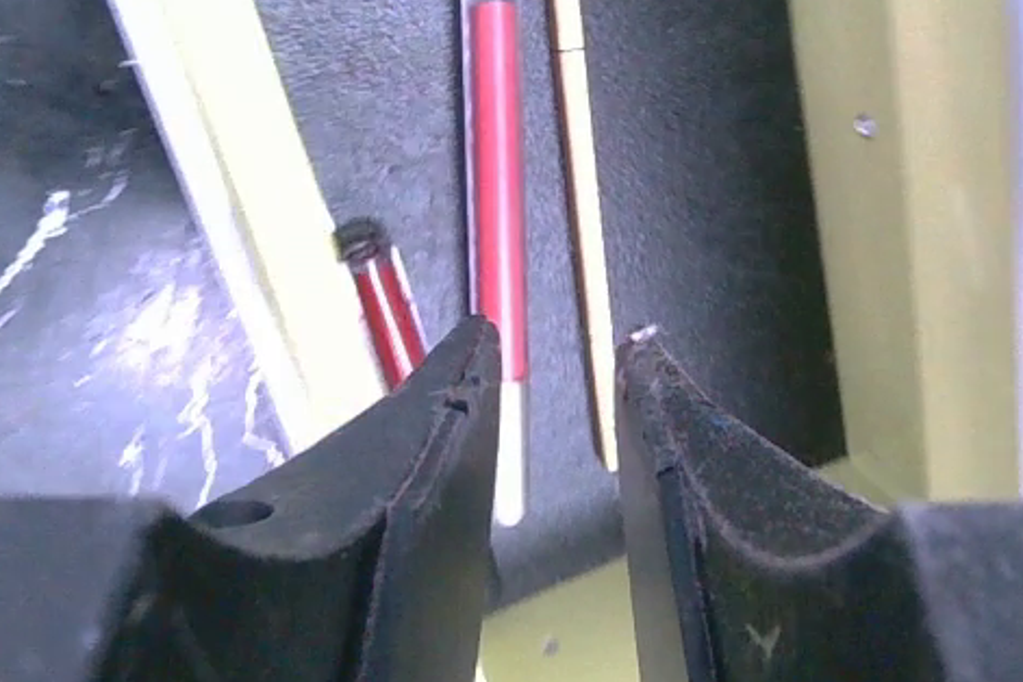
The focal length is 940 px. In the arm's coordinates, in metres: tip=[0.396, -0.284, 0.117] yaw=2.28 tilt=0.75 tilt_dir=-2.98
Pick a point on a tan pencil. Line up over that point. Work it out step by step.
Tan pencil: at (574, 137)
Spot straight below the gripper: (403, 227)
Offset right in the picture ≈ 0.041 m
Offset up in the picture ≈ 0.020 m
Picture right, in the arm's axes = (cos(yaw), sin(yaw)) = (cos(2.28), sin(2.28)) = (-0.651, 0.759)
Picture up, in the arm's axes = (-sin(yaw), cos(yaw)) = (-0.759, -0.651)
Move = offset right × picture right + offset up × picture up = 0.041 × (-0.651, 0.759) + 0.020 × (-0.759, -0.651) = (-0.042, 0.018) m
Goal = tip + move = (0.396, -0.284) + (-0.042, 0.018) = (0.354, -0.266) m
Distance to move = √((-0.042)² + 0.018²) = 0.046 m
Already lined up (within 0.02 m)? 0.046 ≥ 0.02, so no
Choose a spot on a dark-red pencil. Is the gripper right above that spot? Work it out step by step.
Dark-red pencil: at (494, 170)
Spot straight below the gripper: (403, 227)
Offset right in the picture ≈ 0.018 m
Offset up in the picture ≈ 0.015 m
Picture right, in the arm's axes = (cos(yaw), sin(yaw)) = (cos(2.28), sin(2.28)) = (-0.651, 0.759)
Picture up, in the arm's axes = (-sin(yaw), cos(yaw)) = (-0.759, -0.651)
Move = offset right × picture right + offset up × picture up = 0.018 × (-0.651, 0.759) + 0.015 × (-0.759, -0.651) = (-0.023, 0.004) m
Goal = tip + move = (0.396, -0.284) + (-0.023, 0.004) = (0.373, -0.280) m
Distance to move = √((-0.023)² + 0.004²) = 0.023 m
Lined up (within 0.02 m)? 0.023 ≥ 0.02, so no
